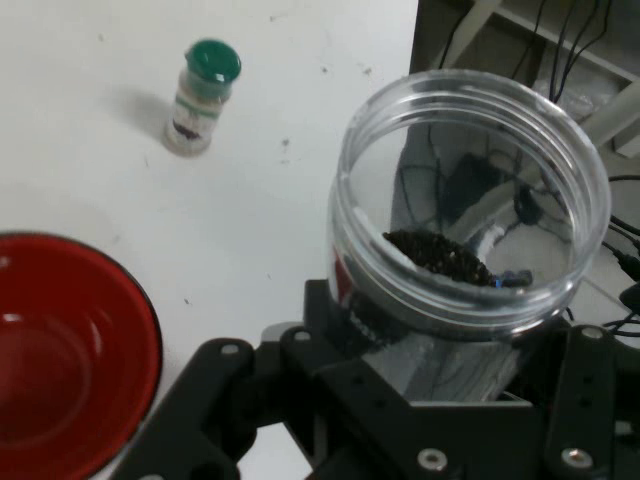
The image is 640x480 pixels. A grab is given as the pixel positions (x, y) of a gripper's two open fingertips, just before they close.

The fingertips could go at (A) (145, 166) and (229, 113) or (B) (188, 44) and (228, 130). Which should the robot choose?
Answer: B

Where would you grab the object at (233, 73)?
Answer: [[163, 72], [246, 101]]

